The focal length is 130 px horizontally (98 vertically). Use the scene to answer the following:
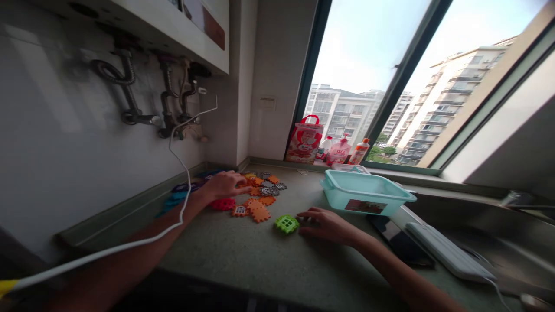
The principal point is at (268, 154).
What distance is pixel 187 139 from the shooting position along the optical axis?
52.5 centimetres

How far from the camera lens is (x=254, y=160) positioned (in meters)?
0.819

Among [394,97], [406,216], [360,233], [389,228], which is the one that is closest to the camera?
[360,233]

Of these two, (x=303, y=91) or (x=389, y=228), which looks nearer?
(x=389, y=228)

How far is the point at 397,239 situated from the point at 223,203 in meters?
0.510

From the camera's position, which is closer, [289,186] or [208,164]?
[289,186]

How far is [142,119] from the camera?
0.327m

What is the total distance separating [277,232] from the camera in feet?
1.173

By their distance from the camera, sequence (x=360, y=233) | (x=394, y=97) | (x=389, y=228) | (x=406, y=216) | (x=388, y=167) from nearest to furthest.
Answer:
(x=360, y=233), (x=389, y=228), (x=406, y=216), (x=394, y=97), (x=388, y=167)

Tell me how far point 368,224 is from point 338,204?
0.329 ft

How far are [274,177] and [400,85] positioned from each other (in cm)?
82.4

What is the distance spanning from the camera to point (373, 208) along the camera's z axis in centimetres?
44.0

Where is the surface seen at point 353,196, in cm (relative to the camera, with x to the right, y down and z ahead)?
(27.4, 18.1, 43.4)

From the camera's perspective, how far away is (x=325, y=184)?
497 mm

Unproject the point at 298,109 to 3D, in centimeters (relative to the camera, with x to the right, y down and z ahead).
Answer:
(16.5, -33.0, 74.9)

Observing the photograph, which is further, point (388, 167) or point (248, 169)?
point (388, 167)

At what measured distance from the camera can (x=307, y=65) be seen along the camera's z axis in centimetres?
64.3

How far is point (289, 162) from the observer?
79.5 cm

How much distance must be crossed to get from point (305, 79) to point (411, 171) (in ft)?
3.070

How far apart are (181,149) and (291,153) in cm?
52.0

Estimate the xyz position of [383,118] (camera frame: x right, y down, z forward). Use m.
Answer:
(0.615, -0.253, 0.717)

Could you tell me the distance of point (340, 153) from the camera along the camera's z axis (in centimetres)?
75.2

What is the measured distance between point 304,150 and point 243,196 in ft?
1.428
